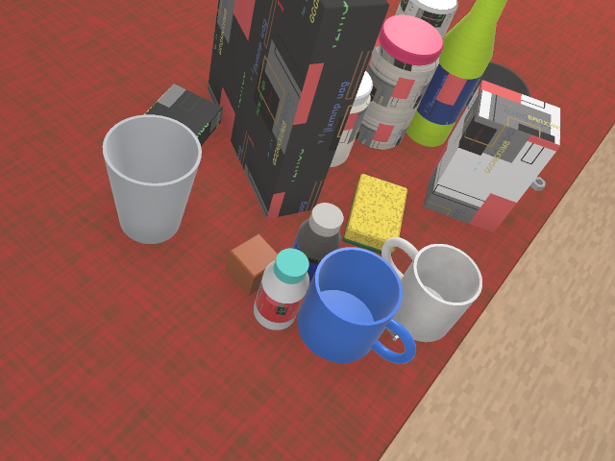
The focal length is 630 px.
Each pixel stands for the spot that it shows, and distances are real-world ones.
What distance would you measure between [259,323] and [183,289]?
0.272ft

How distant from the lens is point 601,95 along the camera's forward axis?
984 mm

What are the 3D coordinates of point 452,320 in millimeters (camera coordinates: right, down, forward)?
(141, 88, 616)

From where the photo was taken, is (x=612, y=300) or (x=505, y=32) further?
(x=612, y=300)

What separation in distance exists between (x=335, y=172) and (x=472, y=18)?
230mm

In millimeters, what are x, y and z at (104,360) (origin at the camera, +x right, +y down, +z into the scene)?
(-181, 116, 564)

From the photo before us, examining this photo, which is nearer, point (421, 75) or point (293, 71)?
point (293, 71)

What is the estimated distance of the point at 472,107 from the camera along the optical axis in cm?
68.1

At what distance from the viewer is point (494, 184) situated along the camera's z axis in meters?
0.70

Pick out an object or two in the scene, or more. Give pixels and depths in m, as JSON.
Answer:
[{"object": "cup", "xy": [151, 161], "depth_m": 0.641}, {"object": "box", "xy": [493, 156], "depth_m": 0.673}, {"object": "mug", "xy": [355, 298], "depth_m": 0.657}]

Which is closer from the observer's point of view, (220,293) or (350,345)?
(350,345)

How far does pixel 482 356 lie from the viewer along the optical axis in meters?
1.72

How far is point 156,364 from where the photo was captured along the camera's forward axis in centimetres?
57.2

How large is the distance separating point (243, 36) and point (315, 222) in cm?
21.7

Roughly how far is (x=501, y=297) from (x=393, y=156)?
119.1 centimetres

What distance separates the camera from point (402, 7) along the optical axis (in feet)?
2.78

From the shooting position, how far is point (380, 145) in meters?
0.79

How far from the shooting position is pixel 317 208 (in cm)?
58.6
